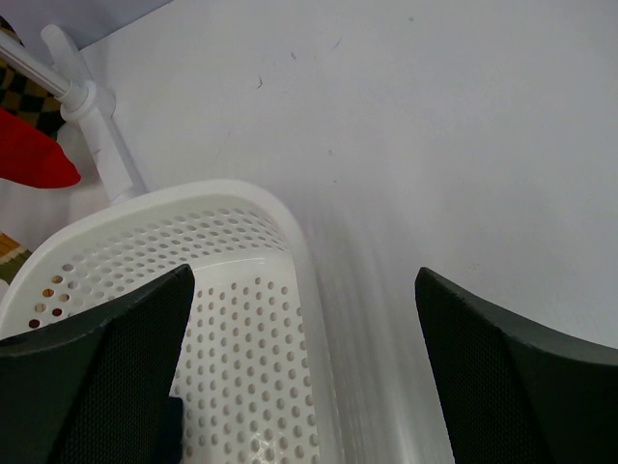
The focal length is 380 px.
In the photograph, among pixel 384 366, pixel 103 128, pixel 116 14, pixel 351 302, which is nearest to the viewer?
pixel 384 366

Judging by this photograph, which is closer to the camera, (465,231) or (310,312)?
(310,312)

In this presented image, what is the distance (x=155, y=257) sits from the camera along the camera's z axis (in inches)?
11.70

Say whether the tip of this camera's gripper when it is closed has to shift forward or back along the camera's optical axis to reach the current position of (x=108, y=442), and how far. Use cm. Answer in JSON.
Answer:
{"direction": "back", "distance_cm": 6.1}

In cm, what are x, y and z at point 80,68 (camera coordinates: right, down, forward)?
(-29.3, -20.8, 47.7)

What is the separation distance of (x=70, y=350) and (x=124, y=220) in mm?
201

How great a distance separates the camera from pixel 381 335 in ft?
0.822

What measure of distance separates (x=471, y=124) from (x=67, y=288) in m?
0.331

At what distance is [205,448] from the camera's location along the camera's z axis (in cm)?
26.1

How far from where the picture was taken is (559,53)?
0.907ft

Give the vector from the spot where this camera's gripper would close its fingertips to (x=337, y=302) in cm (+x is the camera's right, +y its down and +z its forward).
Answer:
(2.2, 3.2, 11.9)

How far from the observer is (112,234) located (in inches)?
10.50

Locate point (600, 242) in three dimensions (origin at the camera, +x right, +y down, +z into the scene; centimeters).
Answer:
(17.5, 0.6, 22.5)

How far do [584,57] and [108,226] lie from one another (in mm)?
358

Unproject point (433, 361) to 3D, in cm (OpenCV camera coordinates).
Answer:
(4.3, 4.5, 13.0)

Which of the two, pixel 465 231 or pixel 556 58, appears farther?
pixel 556 58

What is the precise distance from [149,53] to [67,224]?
22.8 centimetres

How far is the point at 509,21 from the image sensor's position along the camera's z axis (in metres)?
0.301

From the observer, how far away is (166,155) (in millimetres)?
385

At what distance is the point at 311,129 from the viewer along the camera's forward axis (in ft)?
1.090

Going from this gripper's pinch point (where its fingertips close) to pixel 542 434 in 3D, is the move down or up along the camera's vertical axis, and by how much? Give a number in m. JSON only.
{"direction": "down", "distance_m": 0.020}

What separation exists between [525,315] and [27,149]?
0.426 m

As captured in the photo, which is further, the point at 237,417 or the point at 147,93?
the point at 147,93

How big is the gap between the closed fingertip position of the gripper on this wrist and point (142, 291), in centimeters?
5.9

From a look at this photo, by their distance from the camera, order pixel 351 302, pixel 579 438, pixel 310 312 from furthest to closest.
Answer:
1. pixel 351 302
2. pixel 310 312
3. pixel 579 438

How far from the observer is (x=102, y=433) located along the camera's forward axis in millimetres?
86

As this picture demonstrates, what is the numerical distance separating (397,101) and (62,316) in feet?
1.036
